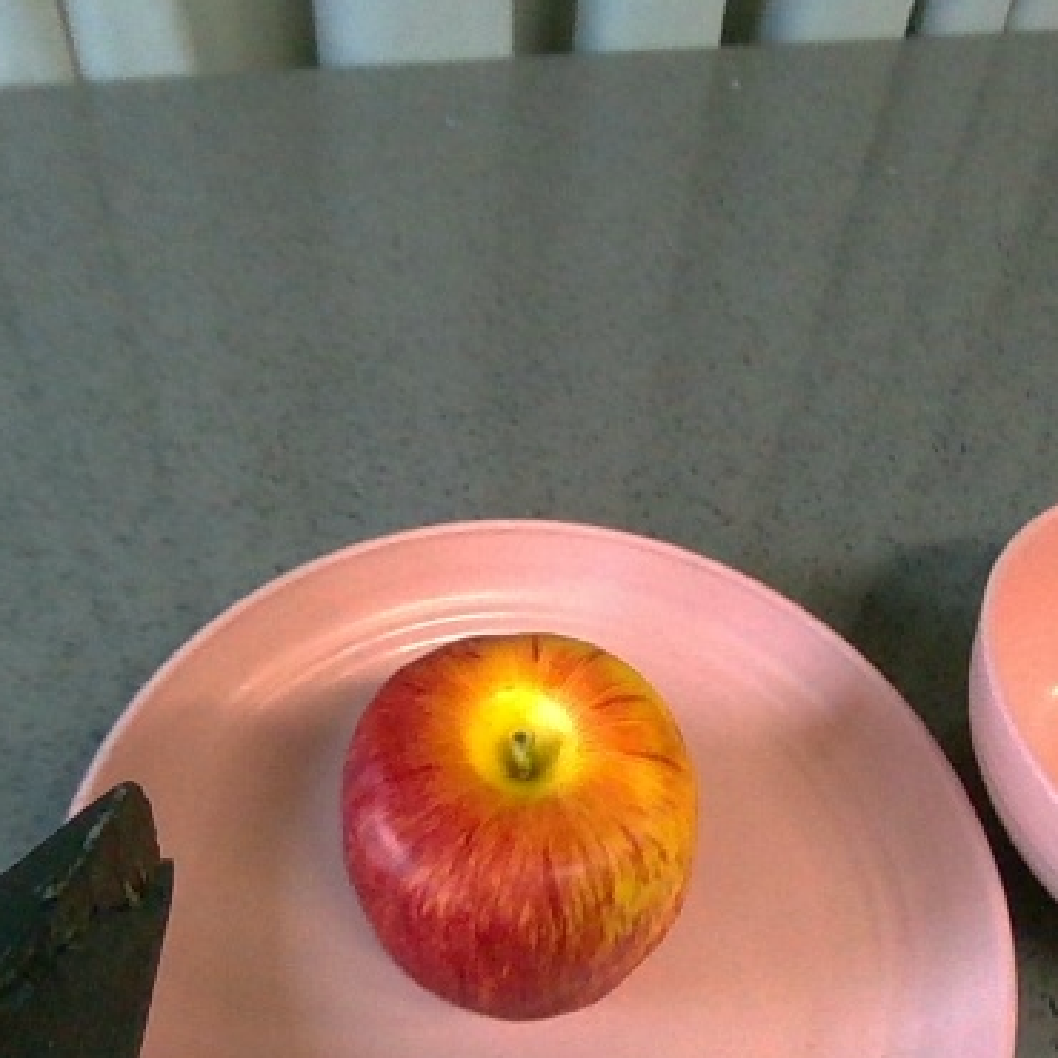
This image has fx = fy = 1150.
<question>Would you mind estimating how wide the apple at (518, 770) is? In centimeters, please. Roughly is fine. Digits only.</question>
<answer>6</answer>
